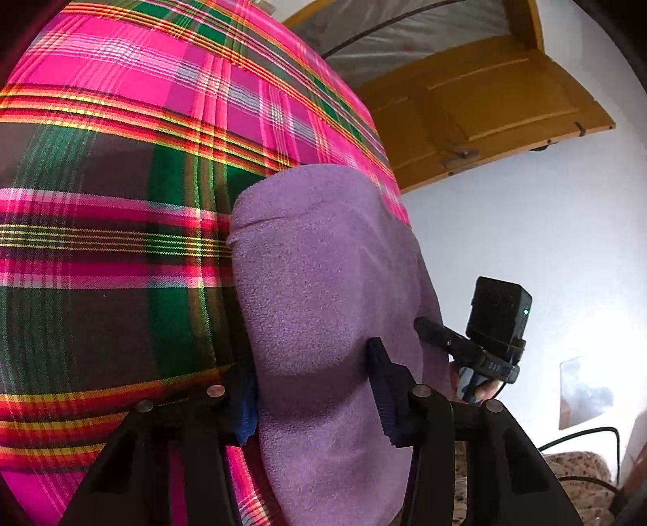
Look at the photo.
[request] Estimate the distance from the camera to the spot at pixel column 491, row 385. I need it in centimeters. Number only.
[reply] 21.9
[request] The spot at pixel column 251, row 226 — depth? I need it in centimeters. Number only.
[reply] 11.2
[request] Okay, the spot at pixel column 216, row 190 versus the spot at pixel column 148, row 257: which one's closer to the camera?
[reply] spot at pixel column 148, row 257
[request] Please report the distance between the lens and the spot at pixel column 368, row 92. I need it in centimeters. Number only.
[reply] 141.4
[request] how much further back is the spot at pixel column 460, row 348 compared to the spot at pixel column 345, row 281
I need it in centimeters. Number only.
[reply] 7.0
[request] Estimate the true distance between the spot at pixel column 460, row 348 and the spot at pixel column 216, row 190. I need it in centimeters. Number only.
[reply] 23.2
